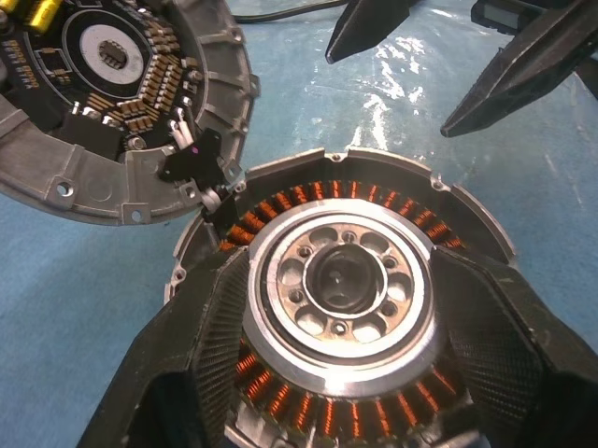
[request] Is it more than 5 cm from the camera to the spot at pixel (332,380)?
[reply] Yes.
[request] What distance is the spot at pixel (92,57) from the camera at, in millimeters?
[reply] 99 mm.
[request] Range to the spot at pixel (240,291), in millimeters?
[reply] 96 mm.
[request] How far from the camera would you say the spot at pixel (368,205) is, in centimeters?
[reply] 11.9 cm.
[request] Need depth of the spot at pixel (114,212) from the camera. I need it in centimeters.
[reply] 9.1 cm.
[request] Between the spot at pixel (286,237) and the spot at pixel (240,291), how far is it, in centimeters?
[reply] 2.2 cm.
